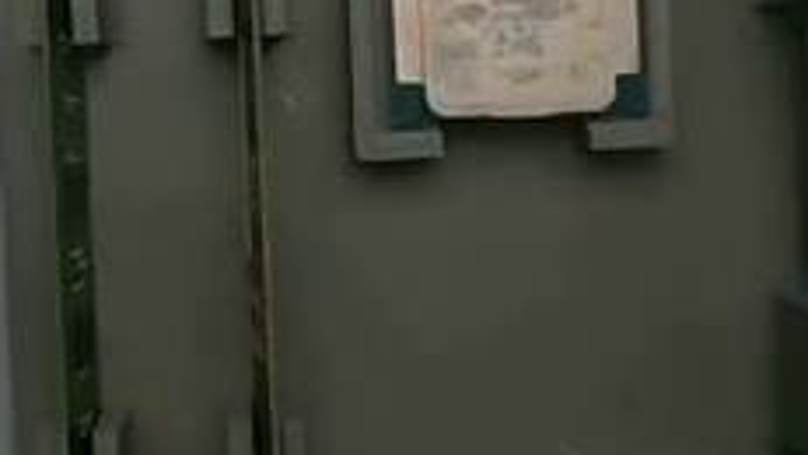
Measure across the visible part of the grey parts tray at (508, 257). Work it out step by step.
Real size ≈ 16.6 cm
Edge pixels: (12, 289), (804, 247)
Size in the image = √((804 - 12)² + (289 - 247)²) = 793 px
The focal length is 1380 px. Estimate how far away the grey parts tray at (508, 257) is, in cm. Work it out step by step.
Distance from the camera = focal length × real size / size in the image = 1380 × 16.6 / 793 = 28.9 cm
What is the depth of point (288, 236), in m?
0.29
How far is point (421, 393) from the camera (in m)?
0.29
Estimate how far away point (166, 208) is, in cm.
28.6
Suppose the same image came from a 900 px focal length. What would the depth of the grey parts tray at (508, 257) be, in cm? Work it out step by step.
Distance from the camera = focal length × real size / size in the image = 900 × 16.6 / 793 = 18.8 cm
